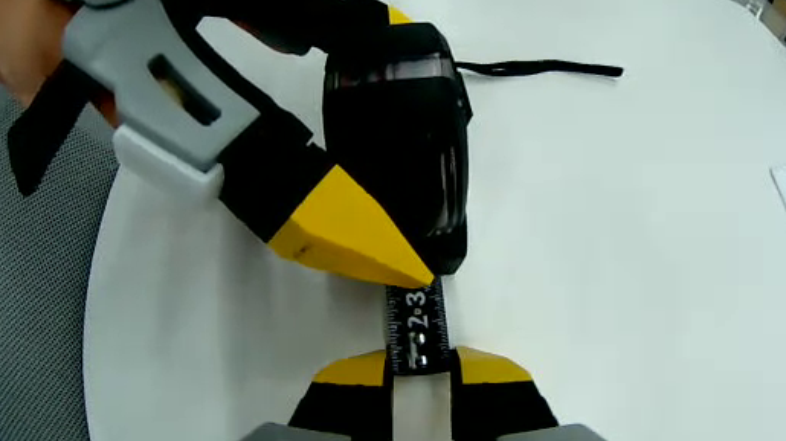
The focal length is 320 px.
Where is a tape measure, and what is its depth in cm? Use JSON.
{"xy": [418, 348], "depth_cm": 11.0}
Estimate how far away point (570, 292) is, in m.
0.129
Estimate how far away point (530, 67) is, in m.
0.195
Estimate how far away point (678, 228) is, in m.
0.137
